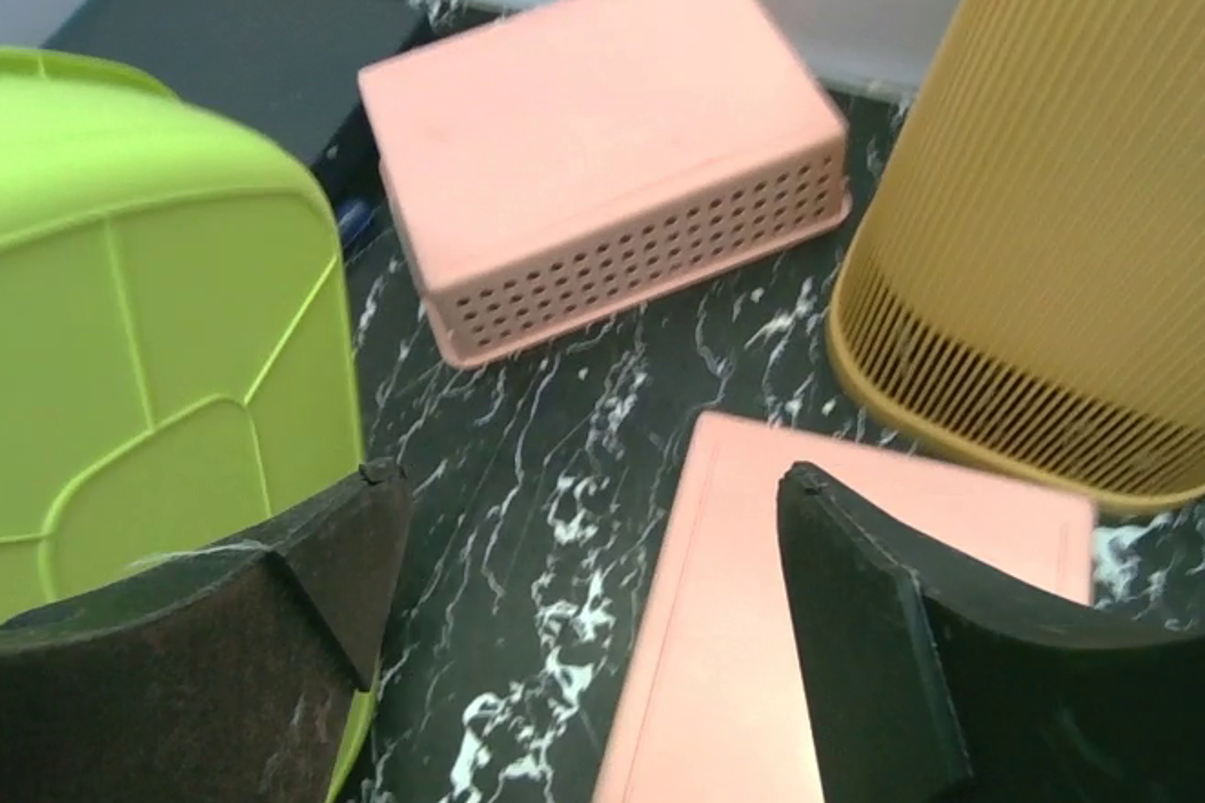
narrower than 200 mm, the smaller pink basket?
no
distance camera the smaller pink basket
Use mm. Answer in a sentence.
The estimated depth of the smaller pink basket from the camera is 486 mm.
